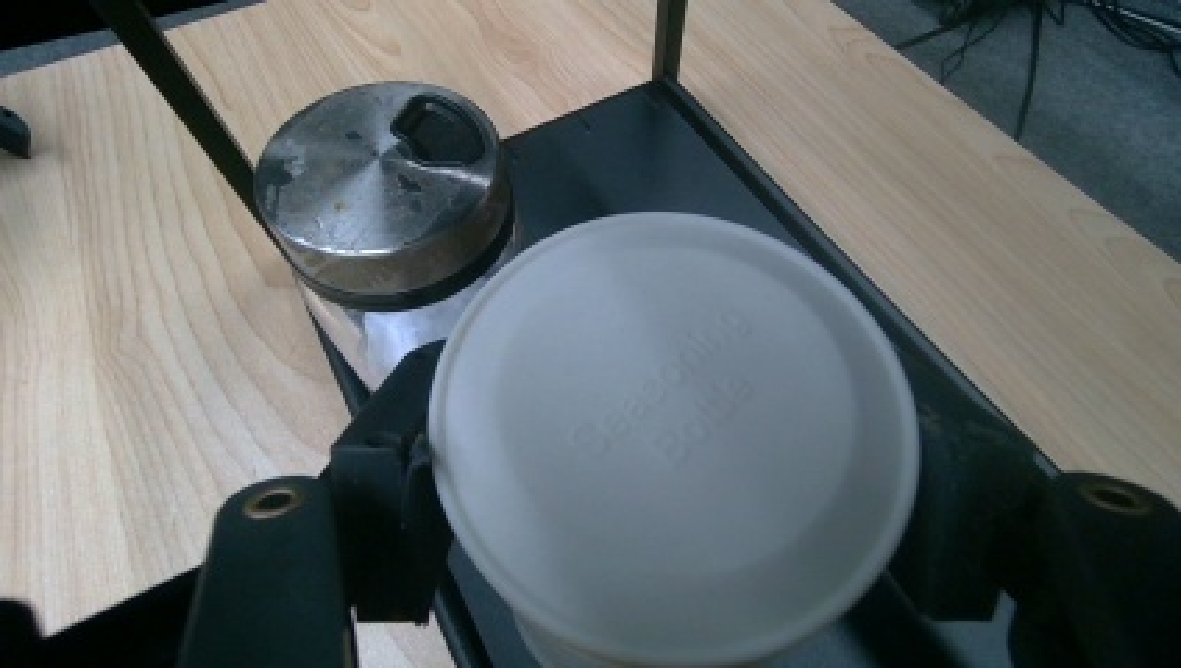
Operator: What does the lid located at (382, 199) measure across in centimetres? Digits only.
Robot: 4.9
